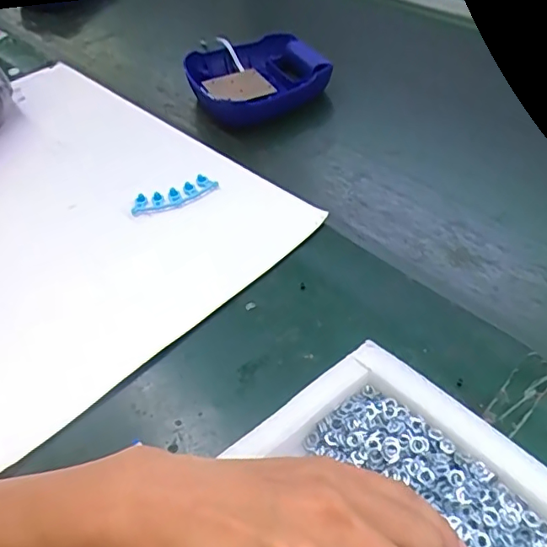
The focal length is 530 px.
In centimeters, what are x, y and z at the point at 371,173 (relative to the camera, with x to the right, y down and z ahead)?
(10.8, -11.1, 58.2)

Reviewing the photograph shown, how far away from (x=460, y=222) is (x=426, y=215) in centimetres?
3.5

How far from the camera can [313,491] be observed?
9.09 inches

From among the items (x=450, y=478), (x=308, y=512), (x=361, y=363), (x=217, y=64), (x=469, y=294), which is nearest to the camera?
(x=308, y=512)

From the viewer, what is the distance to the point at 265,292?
46.9 centimetres

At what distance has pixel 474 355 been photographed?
41.6 cm

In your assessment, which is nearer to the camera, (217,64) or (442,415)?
(442,415)

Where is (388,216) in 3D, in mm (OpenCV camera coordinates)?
(116, -58, 533)

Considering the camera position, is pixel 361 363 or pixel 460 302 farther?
pixel 460 302

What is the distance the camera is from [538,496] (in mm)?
307

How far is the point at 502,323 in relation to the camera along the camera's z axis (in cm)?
43.6

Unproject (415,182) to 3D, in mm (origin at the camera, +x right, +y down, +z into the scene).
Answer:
(155, -100, 579)

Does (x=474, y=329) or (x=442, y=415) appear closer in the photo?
(x=442, y=415)

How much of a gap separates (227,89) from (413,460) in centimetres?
52.9

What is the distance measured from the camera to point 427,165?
0.602 meters

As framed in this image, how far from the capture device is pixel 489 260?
497mm

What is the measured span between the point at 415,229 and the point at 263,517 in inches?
14.52

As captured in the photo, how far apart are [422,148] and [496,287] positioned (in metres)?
0.221

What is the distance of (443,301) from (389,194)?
15.0cm

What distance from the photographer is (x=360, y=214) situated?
0.533m

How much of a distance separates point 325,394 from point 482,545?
12.8cm

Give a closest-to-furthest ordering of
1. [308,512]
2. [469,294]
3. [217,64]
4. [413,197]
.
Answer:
[308,512]
[469,294]
[413,197]
[217,64]

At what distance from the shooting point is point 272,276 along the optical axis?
485 mm
